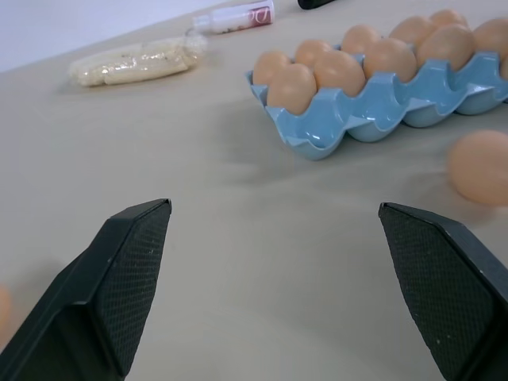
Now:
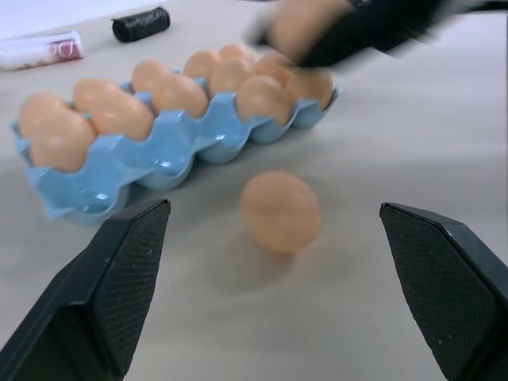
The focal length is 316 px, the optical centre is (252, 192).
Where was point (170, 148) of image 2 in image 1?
[379, 106]
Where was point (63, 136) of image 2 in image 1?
[294, 86]
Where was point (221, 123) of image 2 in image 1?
[430, 89]
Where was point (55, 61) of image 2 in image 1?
[251, 26]
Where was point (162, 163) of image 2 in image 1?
[370, 119]
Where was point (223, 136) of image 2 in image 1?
[432, 101]
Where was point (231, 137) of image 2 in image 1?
[438, 104]
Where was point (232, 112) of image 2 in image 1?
[443, 79]
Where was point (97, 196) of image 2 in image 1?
[315, 138]
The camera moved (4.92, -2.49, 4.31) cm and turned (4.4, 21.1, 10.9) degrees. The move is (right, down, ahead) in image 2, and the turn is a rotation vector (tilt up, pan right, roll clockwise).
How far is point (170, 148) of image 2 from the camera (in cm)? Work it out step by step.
In image 1: (379, 106)
Lens distortion: small
Without the rotation = (379, 106) rotated by (-4.4, -21.1, -10.9) degrees = (241, 126)
Parallax in x = 241 - 170 = 71 px
Pixels from centre = 241 - 252 = -11 px
Depth = (focal length × move right - pixels from centre × move ahead) / parallax = (316 × 4.92 - (-11) × 4.31) / 71 = (1554.72 - (-47.41)) / 71 = 1602.13 / 71 = 22.6 cm
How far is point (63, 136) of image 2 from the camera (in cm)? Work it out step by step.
In image 1: (294, 86)
Lens distortion: small
Without the rotation = (294, 86) rotated by (-4.4, -21.1, -10.9) degrees = (158, 115)
Parallax in x = 158 - 63 = 95 px
Pixels from centre = 158 - 252 = -94 px
Depth = (focal length × move right - pixels from centre × move ahead) / parallax = (316 × 4.92 - (-94) × 4.31) / 95 = (1554.72 - (-405.14)) / 95 = 1959.86 / 95 = 20.6 cm
